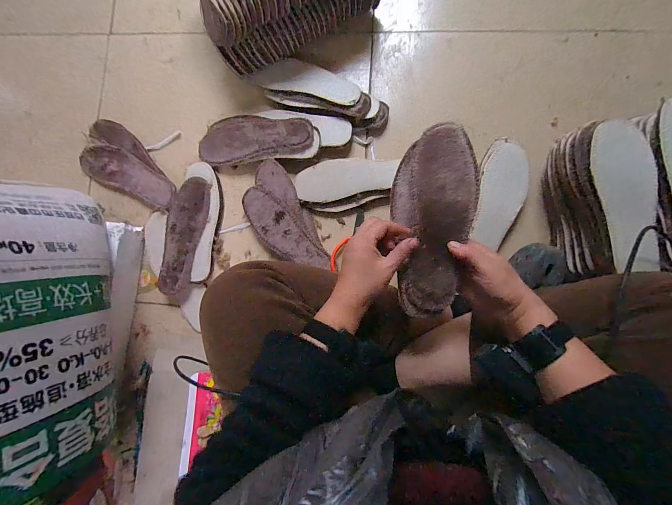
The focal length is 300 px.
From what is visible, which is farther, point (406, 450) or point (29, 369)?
point (29, 369)

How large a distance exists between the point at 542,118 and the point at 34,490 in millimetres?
995

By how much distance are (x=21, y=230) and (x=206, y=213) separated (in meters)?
0.28

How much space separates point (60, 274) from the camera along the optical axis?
45.5cm

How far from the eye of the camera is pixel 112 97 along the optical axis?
2.327 feet

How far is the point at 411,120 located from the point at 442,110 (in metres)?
0.07

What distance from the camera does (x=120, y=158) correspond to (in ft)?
2.22

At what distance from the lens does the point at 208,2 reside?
1.752 feet

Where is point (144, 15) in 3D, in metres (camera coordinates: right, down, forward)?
(-0.451, -0.556, 0.715)

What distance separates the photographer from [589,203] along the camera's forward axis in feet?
1.55

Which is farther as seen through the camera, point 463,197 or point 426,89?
point 426,89

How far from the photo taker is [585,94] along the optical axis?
596 mm

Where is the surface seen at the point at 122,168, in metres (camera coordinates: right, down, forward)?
(-0.475, -0.187, 0.675)

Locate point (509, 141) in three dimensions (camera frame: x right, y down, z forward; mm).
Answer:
(330, -212, 578)

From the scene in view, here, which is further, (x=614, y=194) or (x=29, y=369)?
(x=614, y=194)

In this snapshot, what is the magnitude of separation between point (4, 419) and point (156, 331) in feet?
0.94

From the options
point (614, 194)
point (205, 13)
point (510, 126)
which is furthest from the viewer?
point (510, 126)

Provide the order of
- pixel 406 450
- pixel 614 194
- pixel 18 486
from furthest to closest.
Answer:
pixel 614 194 → pixel 18 486 → pixel 406 450

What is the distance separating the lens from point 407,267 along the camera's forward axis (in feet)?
1.34

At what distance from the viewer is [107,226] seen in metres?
0.60

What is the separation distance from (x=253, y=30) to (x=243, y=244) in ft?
1.33

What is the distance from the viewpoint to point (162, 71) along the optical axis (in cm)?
69.2

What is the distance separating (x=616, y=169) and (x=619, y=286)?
185mm
